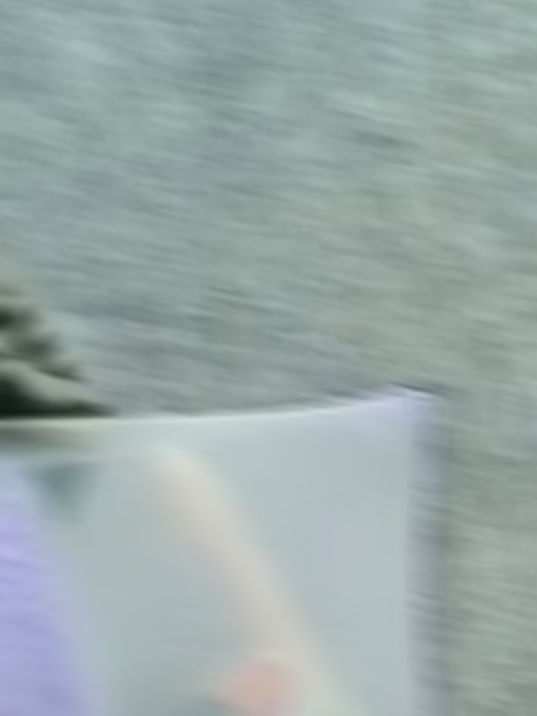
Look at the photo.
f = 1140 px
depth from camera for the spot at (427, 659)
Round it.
29 centimeters
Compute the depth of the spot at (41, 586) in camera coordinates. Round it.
10 centimeters
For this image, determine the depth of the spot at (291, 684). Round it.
24 centimeters
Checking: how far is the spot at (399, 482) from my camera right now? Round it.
29 centimeters
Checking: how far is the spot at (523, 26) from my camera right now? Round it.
34 centimeters
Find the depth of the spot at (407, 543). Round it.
29 centimeters
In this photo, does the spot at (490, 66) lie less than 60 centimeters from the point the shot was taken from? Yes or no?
Yes
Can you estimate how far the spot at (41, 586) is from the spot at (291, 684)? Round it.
15 centimeters
